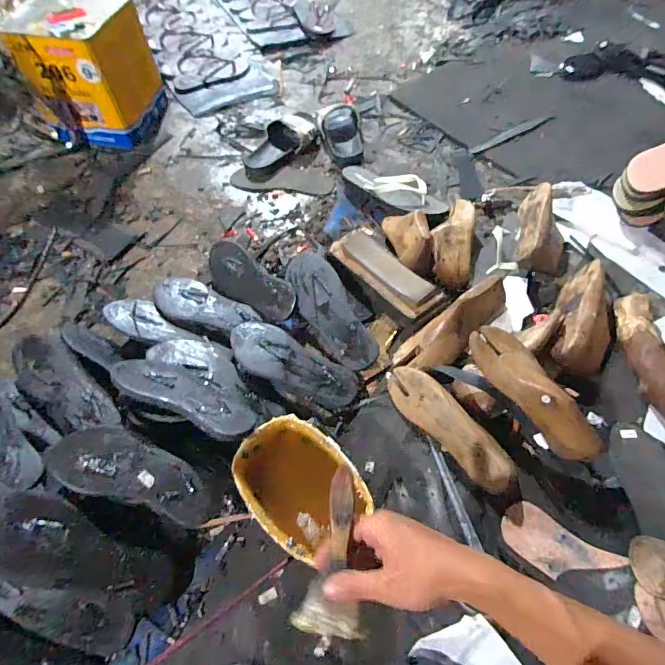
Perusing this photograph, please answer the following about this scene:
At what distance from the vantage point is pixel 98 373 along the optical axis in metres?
0.615

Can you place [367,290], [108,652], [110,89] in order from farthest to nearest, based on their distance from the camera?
1. [110,89]
2. [367,290]
3. [108,652]

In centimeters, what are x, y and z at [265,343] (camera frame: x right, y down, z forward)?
(-11.3, 1.9, 68.7)

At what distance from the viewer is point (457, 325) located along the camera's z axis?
68.8 cm

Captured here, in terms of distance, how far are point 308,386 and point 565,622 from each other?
442mm

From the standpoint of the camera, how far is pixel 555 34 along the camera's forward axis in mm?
1311

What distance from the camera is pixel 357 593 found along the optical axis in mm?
358

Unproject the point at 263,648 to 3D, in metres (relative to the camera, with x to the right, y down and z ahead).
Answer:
(-0.086, 0.397, 0.511)

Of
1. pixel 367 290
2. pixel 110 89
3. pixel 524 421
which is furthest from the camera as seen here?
pixel 110 89

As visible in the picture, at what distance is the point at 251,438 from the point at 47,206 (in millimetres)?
827

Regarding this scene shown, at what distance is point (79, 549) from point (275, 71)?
1.294 m

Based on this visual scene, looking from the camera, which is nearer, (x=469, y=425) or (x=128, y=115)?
(x=469, y=425)

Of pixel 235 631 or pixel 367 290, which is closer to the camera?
pixel 235 631

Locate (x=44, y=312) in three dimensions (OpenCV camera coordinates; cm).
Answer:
(-57.2, -3.9, 80.8)

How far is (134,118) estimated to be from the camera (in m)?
1.044

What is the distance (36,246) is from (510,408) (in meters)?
1.031

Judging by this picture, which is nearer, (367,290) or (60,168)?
(367,290)

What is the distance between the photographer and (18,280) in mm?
842

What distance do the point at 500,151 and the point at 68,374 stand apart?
103.6 centimetres

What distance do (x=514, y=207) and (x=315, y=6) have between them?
1031 millimetres

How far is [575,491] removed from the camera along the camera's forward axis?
1.921 ft

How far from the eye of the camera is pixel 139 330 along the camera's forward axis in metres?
0.704

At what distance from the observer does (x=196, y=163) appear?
1028 mm
